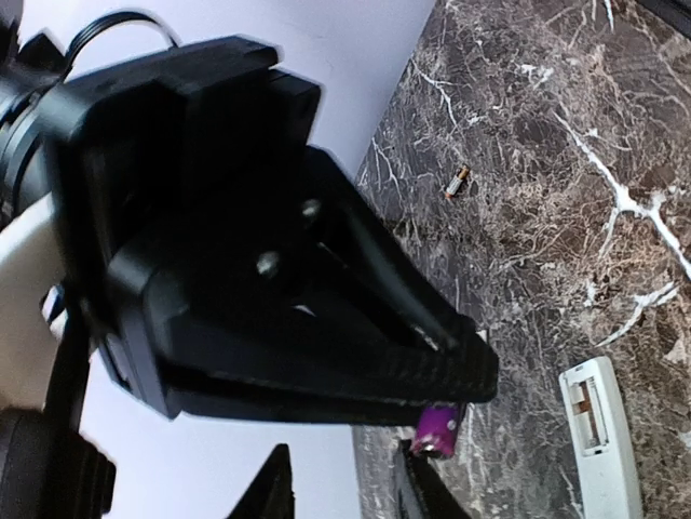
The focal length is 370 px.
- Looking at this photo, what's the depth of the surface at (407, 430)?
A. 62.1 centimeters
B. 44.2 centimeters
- B. 44.2 centimeters
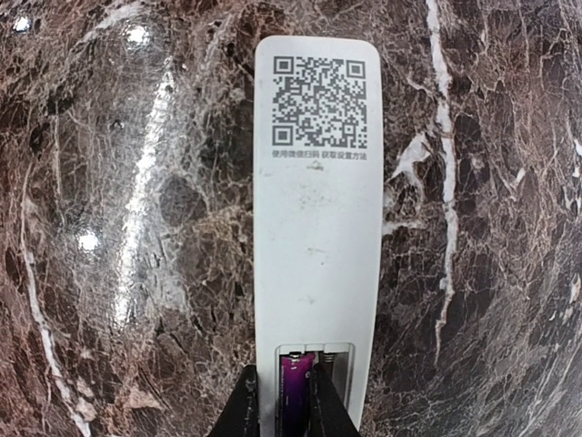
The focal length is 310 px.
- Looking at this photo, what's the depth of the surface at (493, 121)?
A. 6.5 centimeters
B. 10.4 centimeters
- B. 10.4 centimeters
